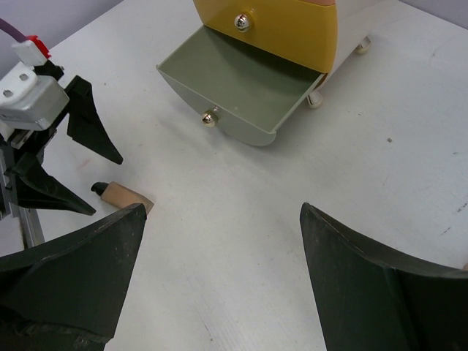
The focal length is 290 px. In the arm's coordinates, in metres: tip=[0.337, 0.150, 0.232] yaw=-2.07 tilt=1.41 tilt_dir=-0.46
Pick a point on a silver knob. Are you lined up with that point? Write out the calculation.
Silver knob: pixel (241, 22)
Going straight down, the gripper lands at: (270, 284)
Gap right in the picture ≈ -0.001 m
Gap up in the picture ≈ 0.267 m
Picture right, in the arm's axes = (cos(yaw), sin(yaw)) = (cos(-2.07), sin(-2.07)) = (-0.479, -0.878)
Picture up, in the arm's axes = (-sin(yaw), cos(yaw)) = (0.878, -0.479)
Move = gap right × picture right + gap up × picture up = -0.001 × (-0.479, -0.878) + 0.267 × (0.878, -0.479) = (0.235, -0.127) m
New position = tip + move = (0.337, 0.150) + (0.235, -0.127) = (0.572, 0.023) m
Length of the move = √(0.235² + (-0.127)²) = 0.267 m
Lined up (within 0.02 m)? 0.267 ≥ 0.02, so no
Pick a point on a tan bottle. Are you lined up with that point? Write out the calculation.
Tan bottle: pixel (112, 193)
Going straight down, the gripper lands at: (270, 284)
Gap right in the picture ≈ -0.215 m
Gap up in the picture ≈ 0.124 m
Picture right, in the arm's axes = (cos(yaw), sin(yaw)) = (cos(-2.07), sin(-2.07)) = (-0.479, -0.878)
Picture up, in the arm's axes = (-sin(yaw), cos(yaw)) = (0.878, -0.479)
Move = gap right × picture right + gap up × picture up = -0.215 × (-0.479, -0.878) + 0.124 × (0.878, -0.479) = (0.212, 0.129) m
New position = tip + move = (0.337, 0.150) + (0.212, 0.129) = (0.549, 0.279) m
Length of the move = √(0.212² + 0.129²) = 0.248 m
Lined up (within 0.02 m)? 0.248 ≥ 0.02, so no
